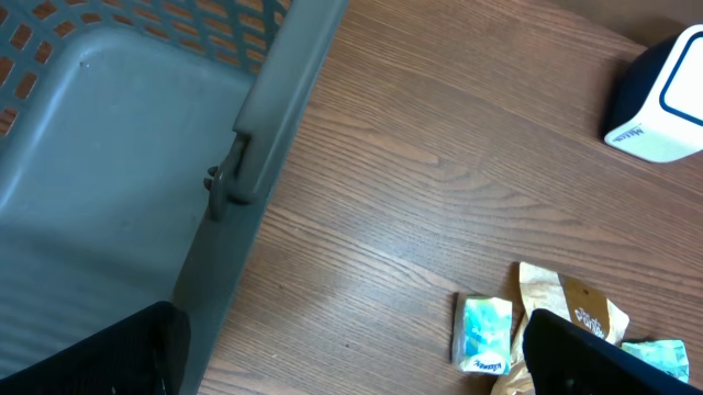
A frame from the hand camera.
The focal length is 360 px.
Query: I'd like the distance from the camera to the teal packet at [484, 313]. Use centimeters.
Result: 35.5
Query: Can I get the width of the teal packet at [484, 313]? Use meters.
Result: 0.054
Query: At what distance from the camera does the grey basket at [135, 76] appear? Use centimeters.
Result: 34.8
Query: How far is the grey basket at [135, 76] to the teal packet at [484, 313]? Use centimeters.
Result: 41.8
